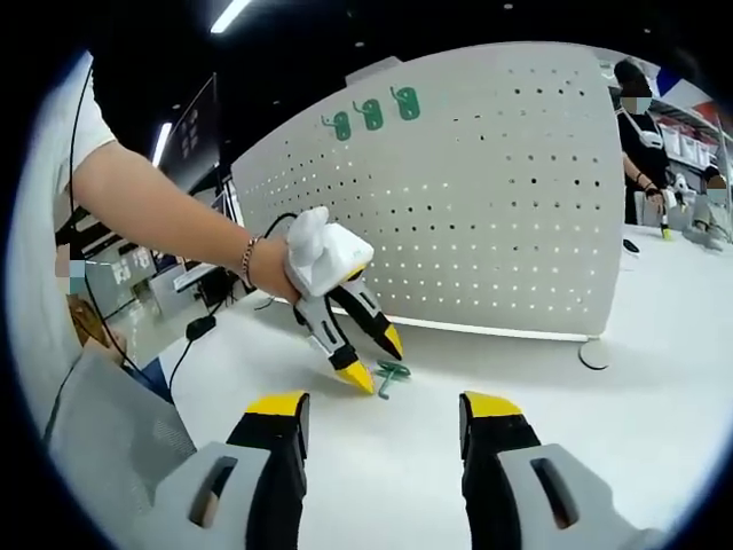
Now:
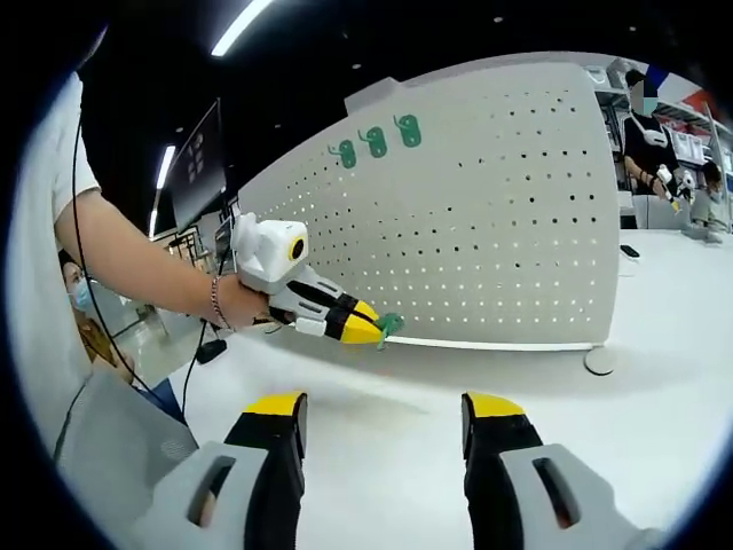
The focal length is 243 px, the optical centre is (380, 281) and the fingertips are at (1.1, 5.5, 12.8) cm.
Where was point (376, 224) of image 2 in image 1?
[369, 198]
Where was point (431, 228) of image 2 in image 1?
[426, 204]
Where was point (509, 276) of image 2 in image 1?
[506, 259]
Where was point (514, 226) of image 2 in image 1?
[514, 207]
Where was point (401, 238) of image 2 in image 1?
[394, 214]
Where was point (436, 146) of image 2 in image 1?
[435, 120]
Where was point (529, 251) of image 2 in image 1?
[528, 234]
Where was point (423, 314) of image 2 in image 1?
[414, 293]
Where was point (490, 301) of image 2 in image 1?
[485, 284]
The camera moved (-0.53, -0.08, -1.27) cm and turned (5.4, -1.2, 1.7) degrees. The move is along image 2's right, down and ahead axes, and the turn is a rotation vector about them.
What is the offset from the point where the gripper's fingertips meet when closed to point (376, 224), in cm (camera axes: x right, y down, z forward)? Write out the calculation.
Match in image 1: (369, 198)
Lens distortion: small
Without the rotation = (369, 198) rotated by (-5.4, 1.2, -1.7) degrees = (372, 223)
Disparity in x = 372 - 376 = -4 px, too small to triangulate
Depth: about 34.6 cm
Right of the camera: about -0.6 cm
Down from the camera: about -8.4 cm
From the fingertips = (right, down, depth) - fingertips = (-0.6, -8.4, 34.6) - (1.1, 5.5, 12.8) = (-1.7, -13.9, 21.8) cm
If I closed now, would that point be between the fingertips? no
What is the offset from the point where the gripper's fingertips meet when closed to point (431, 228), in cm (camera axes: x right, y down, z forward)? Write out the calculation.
Match in image 1: (426, 204)
Lens distortion: small
Without the rotation = (426, 204) rotated by (-5.4, 1.2, -1.7) degrees = (428, 227)
Disparity in x = 428 - 431 = -3 px, too small to triangulate
Depth: about 30.5 cm
Right of the camera: about 6.6 cm
Down from the camera: about -6.9 cm
From the fingertips = (right, down, depth) - fingertips = (6.6, -6.9, 30.5) - (1.1, 5.5, 12.8) = (5.5, -12.4, 17.7) cm
If I closed now, would that point be between the fingertips? no
